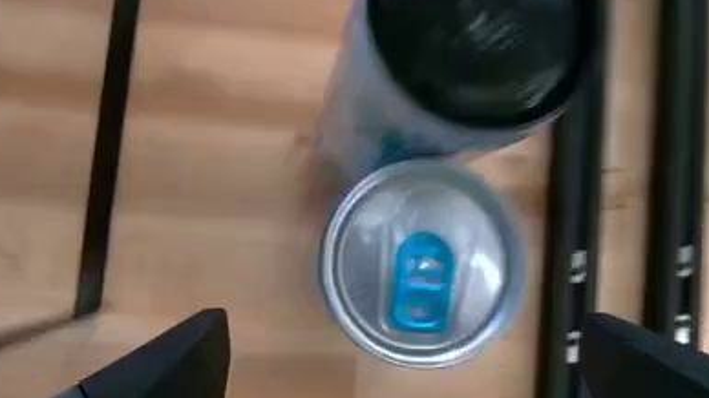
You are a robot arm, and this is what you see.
1. How far is the spot at x=11, y=389 away from the black frame rail near x=673, y=178?
~32.6 centimetres
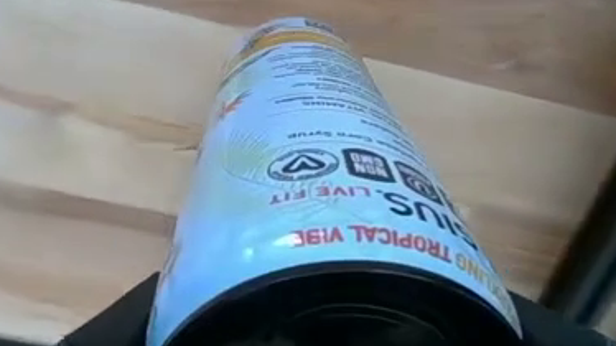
2. How far is the spot at x=447, y=219 away from the white can near x=310, y=154?
~2.4 centimetres
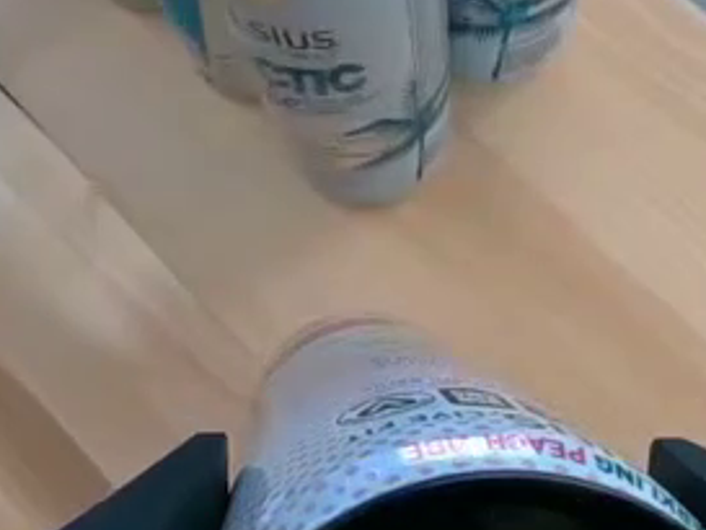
3. How far is the standing cans near x=347, y=16 away from the spot at x=655, y=223?
~13.8 centimetres
